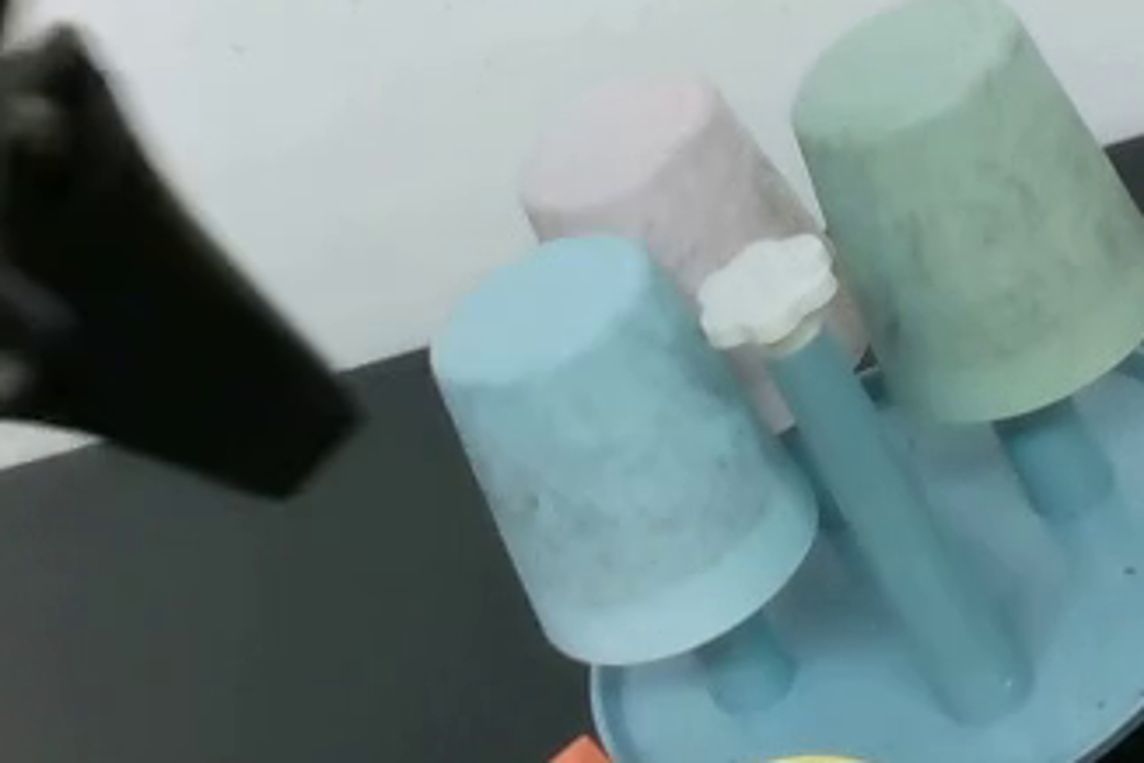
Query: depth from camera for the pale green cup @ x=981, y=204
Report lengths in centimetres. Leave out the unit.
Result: 46.9
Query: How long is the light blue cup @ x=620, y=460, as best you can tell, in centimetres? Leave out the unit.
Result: 9.8
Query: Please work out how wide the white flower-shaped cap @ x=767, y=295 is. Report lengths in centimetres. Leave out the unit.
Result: 2.9
